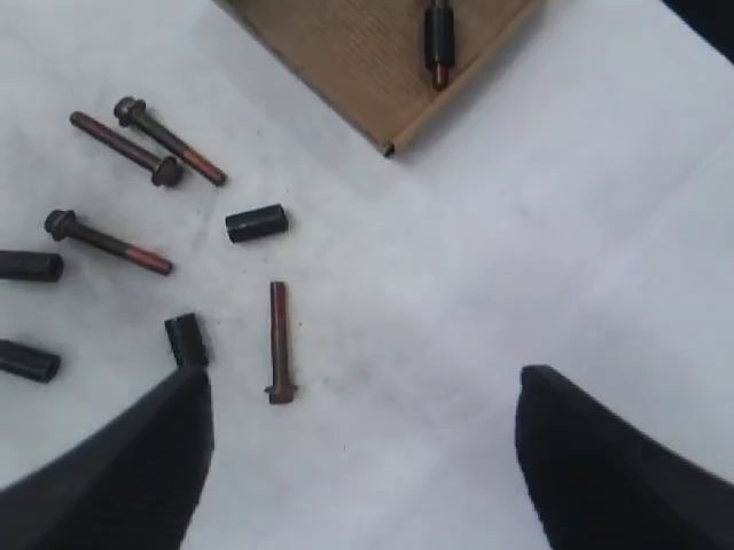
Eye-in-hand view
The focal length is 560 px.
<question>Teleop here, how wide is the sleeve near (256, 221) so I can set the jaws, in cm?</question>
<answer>1.7 cm</answer>
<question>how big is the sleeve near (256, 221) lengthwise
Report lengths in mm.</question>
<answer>36 mm</answer>
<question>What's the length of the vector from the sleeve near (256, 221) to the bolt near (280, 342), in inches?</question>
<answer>2.9 in</answer>
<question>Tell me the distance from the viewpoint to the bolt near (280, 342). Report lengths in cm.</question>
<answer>33.6 cm</answer>
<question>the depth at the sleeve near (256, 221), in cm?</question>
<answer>33.2 cm</answer>
